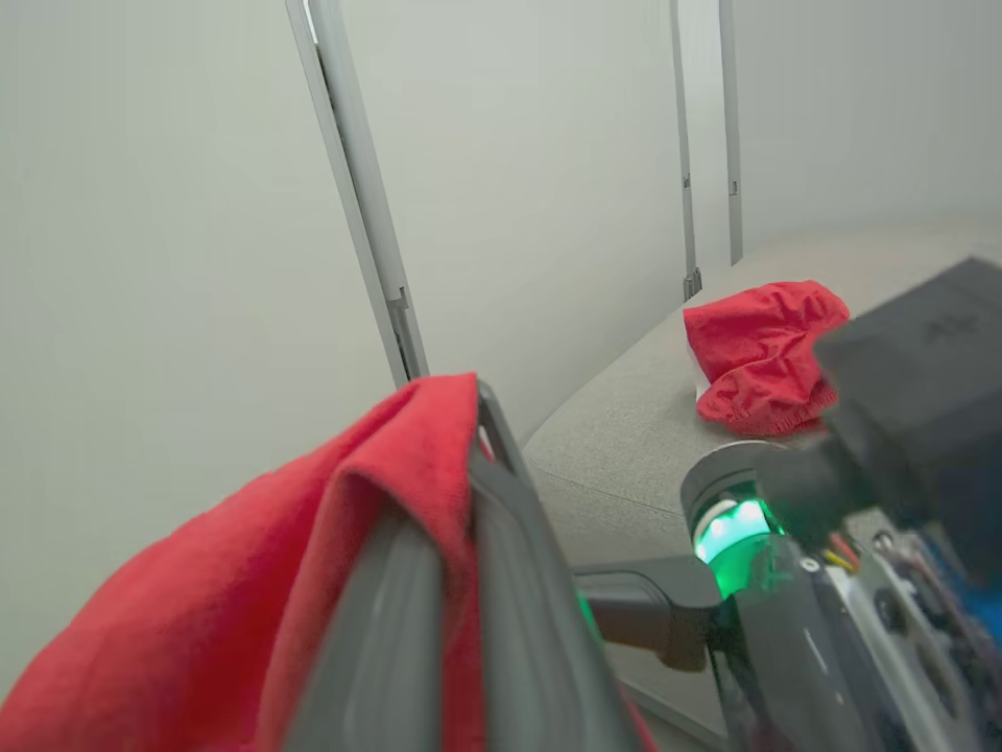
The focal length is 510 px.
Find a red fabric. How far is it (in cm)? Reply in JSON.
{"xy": [752, 332], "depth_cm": 47.8}
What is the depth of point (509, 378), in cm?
98.7
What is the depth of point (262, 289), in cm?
61.1
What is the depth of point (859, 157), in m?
1.170
